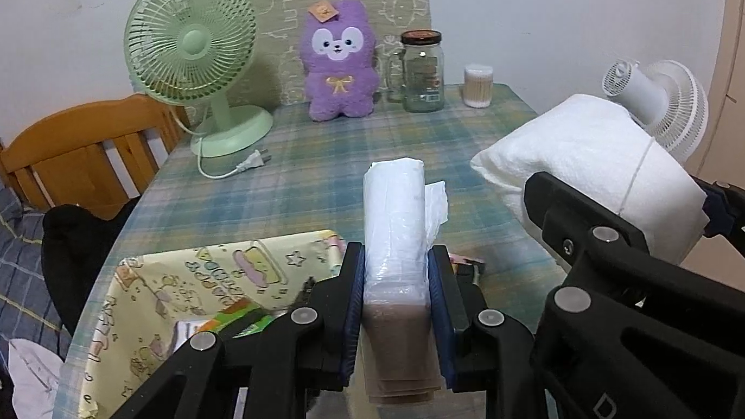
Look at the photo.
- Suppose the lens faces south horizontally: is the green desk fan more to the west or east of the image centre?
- East
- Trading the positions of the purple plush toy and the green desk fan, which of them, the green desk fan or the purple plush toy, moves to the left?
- The purple plush toy
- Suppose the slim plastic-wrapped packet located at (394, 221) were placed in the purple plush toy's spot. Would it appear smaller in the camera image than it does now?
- Yes
